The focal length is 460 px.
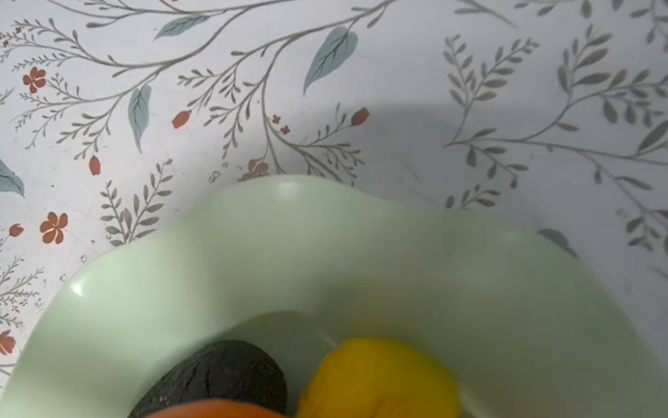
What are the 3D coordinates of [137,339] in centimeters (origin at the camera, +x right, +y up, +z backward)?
(-6.9, -4.3, -14.8)

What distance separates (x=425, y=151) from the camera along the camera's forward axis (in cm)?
21.1

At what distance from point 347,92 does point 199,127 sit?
70 mm

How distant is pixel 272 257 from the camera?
0.150 meters

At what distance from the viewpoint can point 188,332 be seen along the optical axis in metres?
0.154

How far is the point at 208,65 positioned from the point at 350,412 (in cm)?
16.6

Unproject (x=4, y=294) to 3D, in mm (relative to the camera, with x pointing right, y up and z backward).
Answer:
(-169, -39, -202)

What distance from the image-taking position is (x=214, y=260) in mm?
145

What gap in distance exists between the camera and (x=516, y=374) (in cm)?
15.1

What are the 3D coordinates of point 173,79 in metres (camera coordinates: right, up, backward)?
(-0.081, 0.060, -0.227)

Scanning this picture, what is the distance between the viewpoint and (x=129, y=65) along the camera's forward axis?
230mm

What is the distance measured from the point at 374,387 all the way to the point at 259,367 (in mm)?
39

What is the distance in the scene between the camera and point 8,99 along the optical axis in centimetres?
23.0

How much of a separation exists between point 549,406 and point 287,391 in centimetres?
8.3

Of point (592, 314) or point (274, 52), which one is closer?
point (592, 314)

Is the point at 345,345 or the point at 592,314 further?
the point at 345,345

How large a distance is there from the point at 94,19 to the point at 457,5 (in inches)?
7.01

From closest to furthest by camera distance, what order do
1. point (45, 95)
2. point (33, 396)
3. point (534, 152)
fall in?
point (33, 396) < point (534, 152) < point (45, 95)

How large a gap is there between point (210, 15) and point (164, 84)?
3.9cm

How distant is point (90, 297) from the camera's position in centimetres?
14.1

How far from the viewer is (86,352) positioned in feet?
0.461

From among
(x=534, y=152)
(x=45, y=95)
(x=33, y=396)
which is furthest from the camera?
(x=45, y=95)

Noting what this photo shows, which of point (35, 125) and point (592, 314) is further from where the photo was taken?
point (35, 125)
